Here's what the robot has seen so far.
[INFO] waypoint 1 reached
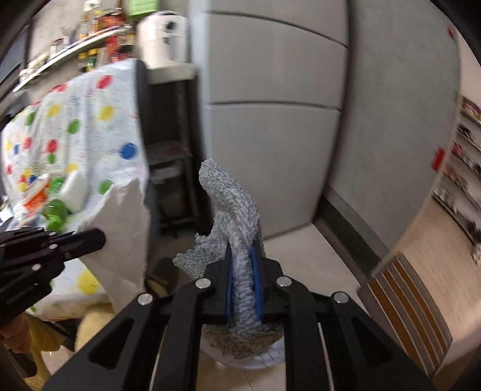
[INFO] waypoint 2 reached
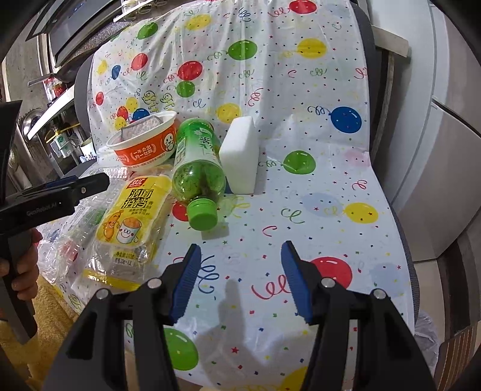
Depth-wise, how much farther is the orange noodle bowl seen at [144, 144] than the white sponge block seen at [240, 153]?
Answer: Around 55 mm
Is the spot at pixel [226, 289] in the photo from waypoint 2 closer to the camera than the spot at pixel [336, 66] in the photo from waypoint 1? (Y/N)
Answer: Y
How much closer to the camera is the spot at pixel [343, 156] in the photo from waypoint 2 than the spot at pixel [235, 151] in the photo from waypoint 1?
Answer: 274 mm
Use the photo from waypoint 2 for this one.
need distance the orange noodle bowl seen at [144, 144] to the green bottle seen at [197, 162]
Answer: Around 129 mm
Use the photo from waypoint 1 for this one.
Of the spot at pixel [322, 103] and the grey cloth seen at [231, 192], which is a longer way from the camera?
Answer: The spot at pixel [322, 103]
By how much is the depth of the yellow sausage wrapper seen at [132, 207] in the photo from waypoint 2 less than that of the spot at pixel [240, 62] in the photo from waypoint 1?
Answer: 170 mm
